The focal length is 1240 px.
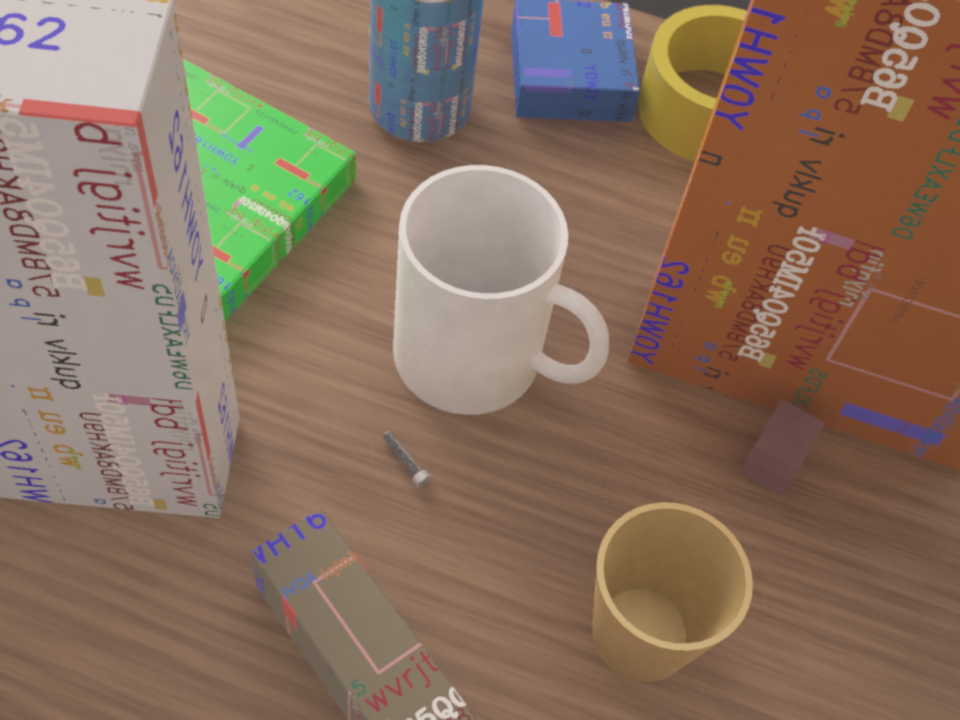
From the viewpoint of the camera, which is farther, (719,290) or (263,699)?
(719,290)

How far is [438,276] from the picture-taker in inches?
27.54

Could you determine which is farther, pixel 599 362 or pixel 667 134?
pixel 667 134

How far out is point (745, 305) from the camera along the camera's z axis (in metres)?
0.633

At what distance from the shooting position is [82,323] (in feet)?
1.600

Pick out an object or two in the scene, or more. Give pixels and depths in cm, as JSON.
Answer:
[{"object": "cup", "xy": [666, 590], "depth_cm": 62.3}, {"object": "bolt", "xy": [407, 461], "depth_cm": 65.4}]

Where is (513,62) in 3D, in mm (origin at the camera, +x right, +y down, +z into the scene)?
(22, -198, 823)

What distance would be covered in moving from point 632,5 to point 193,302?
164.4cm

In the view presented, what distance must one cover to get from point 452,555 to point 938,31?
0.337 metres

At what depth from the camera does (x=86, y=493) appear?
0.619 meters

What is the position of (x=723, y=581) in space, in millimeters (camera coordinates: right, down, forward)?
(114, 104, 580)

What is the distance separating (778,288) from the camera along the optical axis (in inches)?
24.18

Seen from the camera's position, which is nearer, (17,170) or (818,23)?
(17,170)

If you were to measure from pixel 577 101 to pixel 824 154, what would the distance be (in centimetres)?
28.1

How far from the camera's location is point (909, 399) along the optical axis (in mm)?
651

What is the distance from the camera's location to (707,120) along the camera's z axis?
0.763 m

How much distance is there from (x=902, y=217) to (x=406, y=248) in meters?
0.229

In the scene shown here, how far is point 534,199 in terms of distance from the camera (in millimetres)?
633
